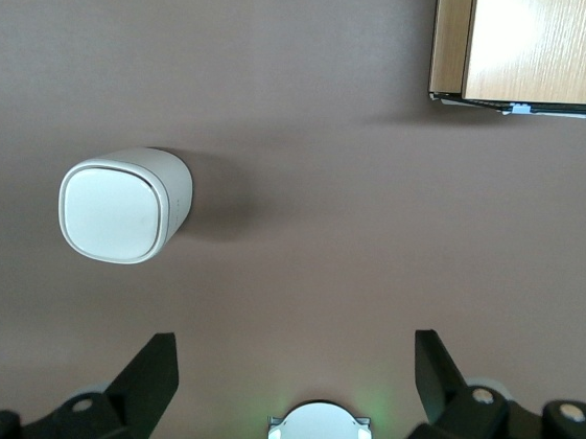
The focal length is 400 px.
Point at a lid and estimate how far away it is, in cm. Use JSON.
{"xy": [110, 208], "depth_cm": 48.2}
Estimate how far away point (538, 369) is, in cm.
70.3
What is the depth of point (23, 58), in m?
0.568
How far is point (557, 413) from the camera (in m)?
0.088
